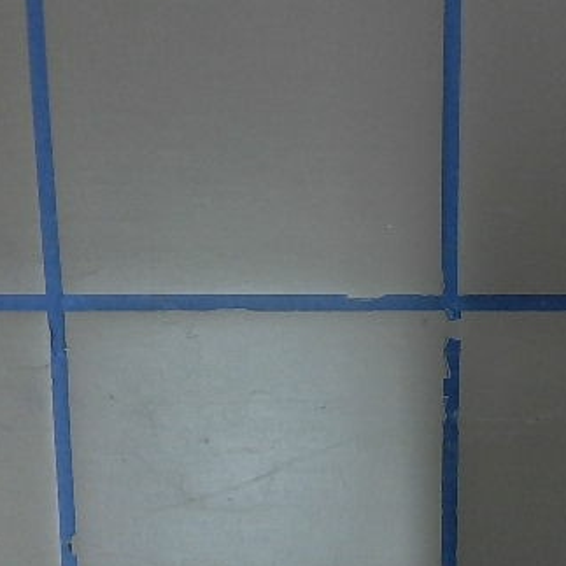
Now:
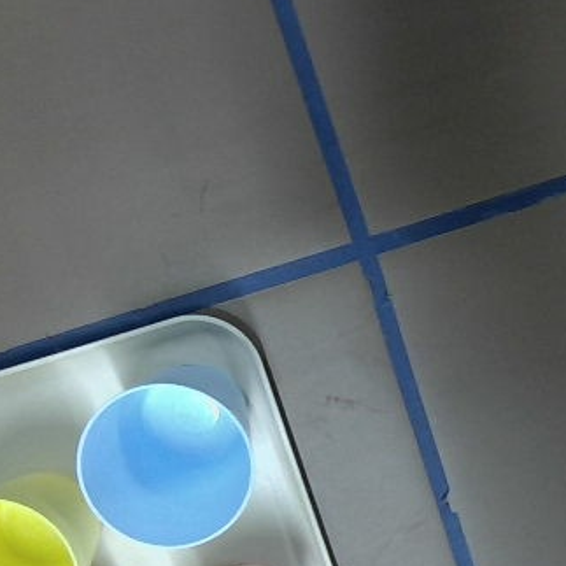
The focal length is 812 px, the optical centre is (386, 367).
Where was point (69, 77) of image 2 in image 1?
out of view
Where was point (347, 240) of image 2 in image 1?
[42, 292]
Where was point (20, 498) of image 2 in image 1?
out of view
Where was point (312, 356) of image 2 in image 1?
out of view
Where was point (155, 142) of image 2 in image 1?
out of view
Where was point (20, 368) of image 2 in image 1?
out of view
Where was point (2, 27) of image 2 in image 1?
out of view
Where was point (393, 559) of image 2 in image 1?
out of view
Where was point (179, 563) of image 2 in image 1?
out of view
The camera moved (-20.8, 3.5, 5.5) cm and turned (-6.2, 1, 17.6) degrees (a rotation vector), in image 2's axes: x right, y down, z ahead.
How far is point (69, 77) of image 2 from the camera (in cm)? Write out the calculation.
Same point in image 1: out of view, so can't triangulate
Estimated depth: about 39.5 cm
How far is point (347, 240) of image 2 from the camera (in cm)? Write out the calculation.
Same point in image 1: (42, 292)
Lens distortion: small
With the camera's turn undone = (42, 292) rotated by (6.2, -1, -17.6) degrees = (2, 315)
Parallax in x = 2 - 347 = -345 px
Pixels from centre = 2 - 386 = -384 px
Depth = (focal length * move right - pixels from centre * move ahead) / parallax = (812 * (-20.8) - (-384) * 5.5) / (-345) = (-16889.6 - (-2112)) / (-345) = -14777.6 / (-345) = 42.8 cm
